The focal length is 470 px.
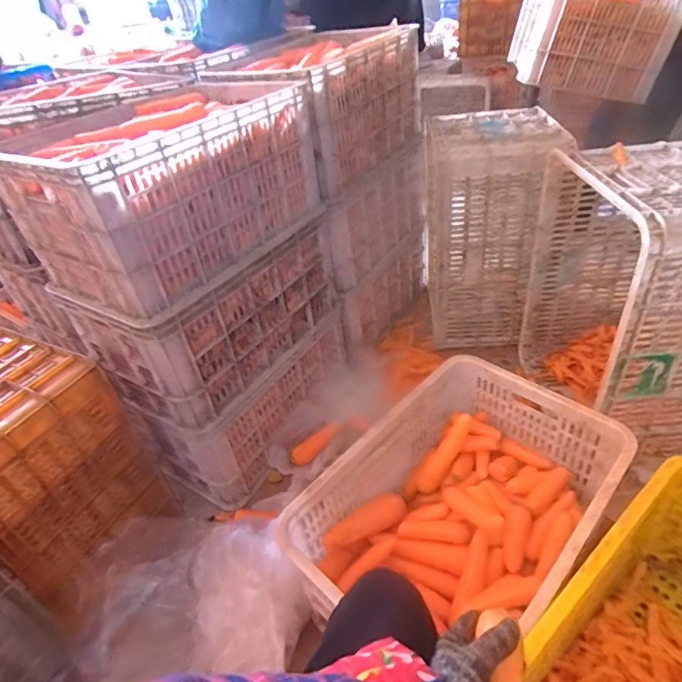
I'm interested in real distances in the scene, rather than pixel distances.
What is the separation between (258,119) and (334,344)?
60.5cm

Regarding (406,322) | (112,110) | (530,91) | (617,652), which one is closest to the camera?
(617,652)

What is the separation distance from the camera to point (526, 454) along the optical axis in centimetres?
94.8

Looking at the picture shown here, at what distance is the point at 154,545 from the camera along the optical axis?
0.912 metres

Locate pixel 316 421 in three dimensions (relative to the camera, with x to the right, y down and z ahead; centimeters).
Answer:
(-6.3, 20.6, 122.0)

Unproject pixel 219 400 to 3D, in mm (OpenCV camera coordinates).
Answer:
(-247, 119, 962)

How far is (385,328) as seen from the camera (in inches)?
59.69

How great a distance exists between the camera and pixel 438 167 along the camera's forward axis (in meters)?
1.069

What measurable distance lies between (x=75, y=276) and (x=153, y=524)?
48.8cm

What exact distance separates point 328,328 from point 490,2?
2097mm

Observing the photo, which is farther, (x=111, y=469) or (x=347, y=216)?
(x=347, y=216)

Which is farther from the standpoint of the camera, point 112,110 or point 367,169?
point 367,169

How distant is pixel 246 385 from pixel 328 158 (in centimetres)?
53.9

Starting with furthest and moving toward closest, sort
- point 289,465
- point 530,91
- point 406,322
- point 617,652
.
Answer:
point 530,91 → point 406,322 → point 289,465 → point 617,652

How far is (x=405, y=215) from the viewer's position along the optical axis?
4.670 ft

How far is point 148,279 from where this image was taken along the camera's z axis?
2.425 feet

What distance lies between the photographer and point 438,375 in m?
0.938

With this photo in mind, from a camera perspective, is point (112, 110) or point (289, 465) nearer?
point (112, 110)

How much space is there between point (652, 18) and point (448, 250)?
77.8 centimetres

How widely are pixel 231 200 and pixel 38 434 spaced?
48.9 centimetres

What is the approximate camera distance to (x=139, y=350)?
822mm

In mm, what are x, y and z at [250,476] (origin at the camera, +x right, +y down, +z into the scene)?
(-208, 311, 1097)

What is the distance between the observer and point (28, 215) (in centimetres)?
76.6
